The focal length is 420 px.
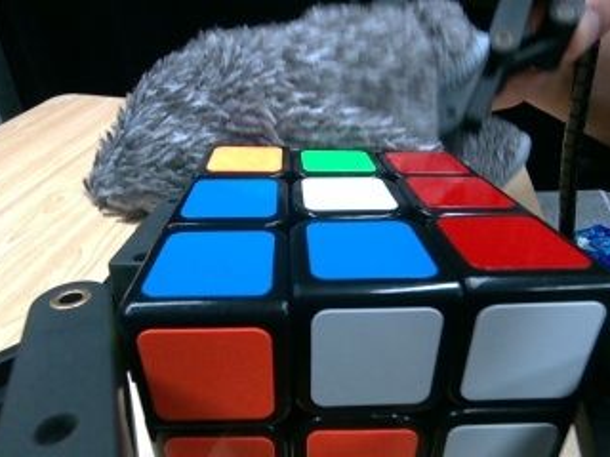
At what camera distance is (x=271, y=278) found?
0.068 metres

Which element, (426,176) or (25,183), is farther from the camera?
(25,183)

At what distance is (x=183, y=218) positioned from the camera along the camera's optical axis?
0.275 ft

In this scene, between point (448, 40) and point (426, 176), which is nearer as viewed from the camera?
point (426, 176)

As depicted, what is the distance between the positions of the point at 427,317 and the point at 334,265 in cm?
1.7

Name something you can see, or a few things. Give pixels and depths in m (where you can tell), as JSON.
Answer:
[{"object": "cube", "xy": [363, 277], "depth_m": 0.066}, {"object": "cloth", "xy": [317, 86]}]

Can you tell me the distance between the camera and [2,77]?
111.8 centimetres

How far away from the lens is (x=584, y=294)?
0.211ft

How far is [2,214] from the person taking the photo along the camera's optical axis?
0.349 m

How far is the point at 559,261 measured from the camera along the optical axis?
6.9cm

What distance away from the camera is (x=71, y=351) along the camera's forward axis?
6.3 cm

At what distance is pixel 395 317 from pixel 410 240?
16mm

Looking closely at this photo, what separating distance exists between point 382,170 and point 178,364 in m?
0.066

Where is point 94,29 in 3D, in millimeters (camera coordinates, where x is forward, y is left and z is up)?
(958, 493, 467)

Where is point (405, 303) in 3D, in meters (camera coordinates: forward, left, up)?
(0.064, -0.015, -0.012)

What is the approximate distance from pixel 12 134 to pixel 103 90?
639 mm

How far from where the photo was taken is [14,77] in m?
1.137

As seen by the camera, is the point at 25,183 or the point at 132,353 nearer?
the point at 132,353
